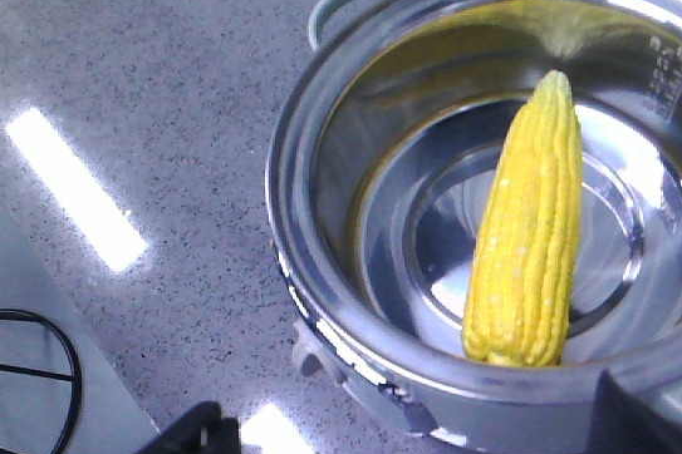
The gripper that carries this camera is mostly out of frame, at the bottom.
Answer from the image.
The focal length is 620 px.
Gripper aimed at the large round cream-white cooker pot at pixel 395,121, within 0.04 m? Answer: Yes
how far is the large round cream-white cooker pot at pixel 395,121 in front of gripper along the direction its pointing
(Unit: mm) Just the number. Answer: 265
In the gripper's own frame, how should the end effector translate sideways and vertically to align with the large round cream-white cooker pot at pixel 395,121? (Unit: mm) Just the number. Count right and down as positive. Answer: [-7, -28]
